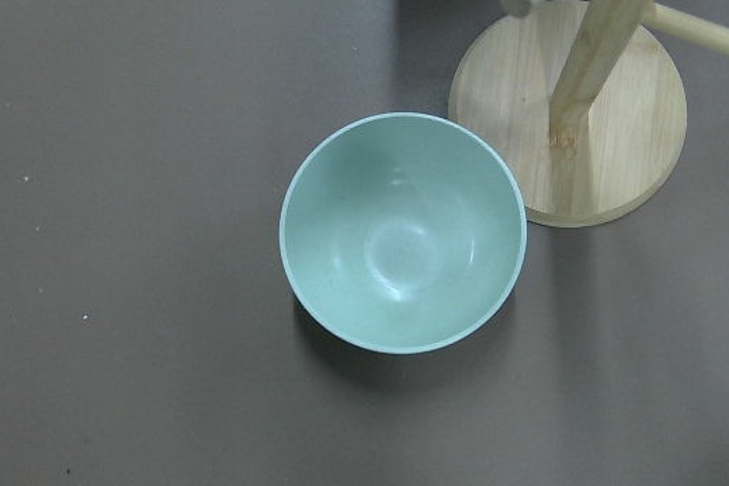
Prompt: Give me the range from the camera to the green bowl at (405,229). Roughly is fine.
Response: 40 cm

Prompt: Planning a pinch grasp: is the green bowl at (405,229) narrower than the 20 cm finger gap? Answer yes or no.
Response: yes

